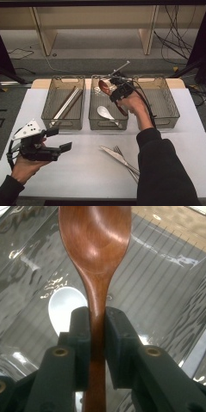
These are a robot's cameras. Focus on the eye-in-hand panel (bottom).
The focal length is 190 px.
The distance between the camera and point <136, 342> comes out to 7.6 cm.
Relative to the camera, point <197, 306> is deeper than the wooden spoon at <95, 240> by 10.2 cm.
The distance between the camera and point <132, 322> comes out to 21.6 cm.
Judging by eye, point <36, 250> is 17.3 cm from the camera.
The actual distance between point <197, 306> and the wooden spoon at <95, 240> is close to 13.9 cm.
Measured from the camera, point <130, 385> is 7.8 cm away.
Relative to the camera, point <148, 307> sits at a depth of 22.0 cm.
The depth at point <3, 274> is 15.0 cm.
